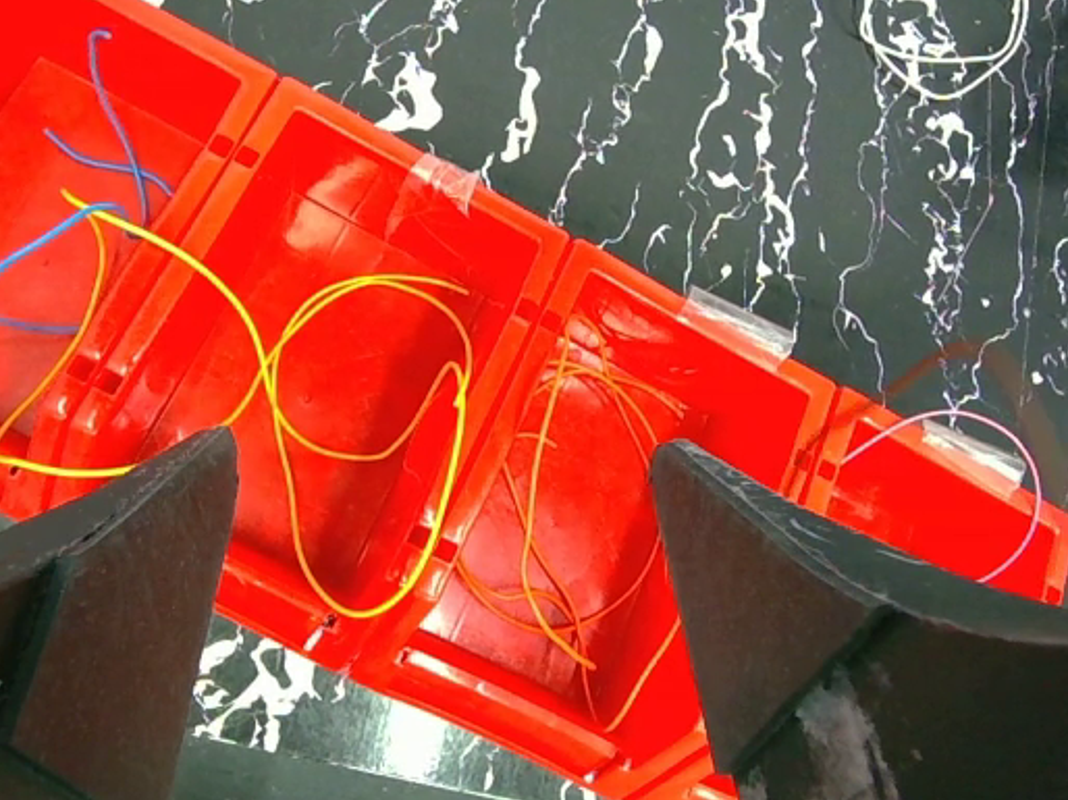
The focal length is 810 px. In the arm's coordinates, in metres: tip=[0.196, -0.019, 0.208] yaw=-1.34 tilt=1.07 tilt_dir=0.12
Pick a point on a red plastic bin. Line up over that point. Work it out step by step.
Red plastic bin: pixel (316, 206)
Going straight down, the gripper lands at: (354, 484)
Offset right in the picture: about -0.022 m
Offset up in the picture: about 0.120 m
Picture right, in the arm's axes = (cos(yaw), sin(yaw)) = (cos(-1.34), sin(-1.34)) = (0.229, -0.973)
Picture up, in the arm's axes = (-sin(yaw), cos(yaw)) = (0.973, 0.229)
Move = offset right * picture right + offset up * picture up = -0.022 * (0.229, -0.973) + 0.120 * (0.973, 0.229) = (0.112, 0.049) m
New position = tip + move = (0.196, -0.019) + (0.112, 0.049) = (0.308, 0.030) m
Length of the move = sqrt(0.112^2 + 0.049^2) = 0.122 m
Lined up before the move (within 0.02 m)? 0.122 >= 0.02, so no
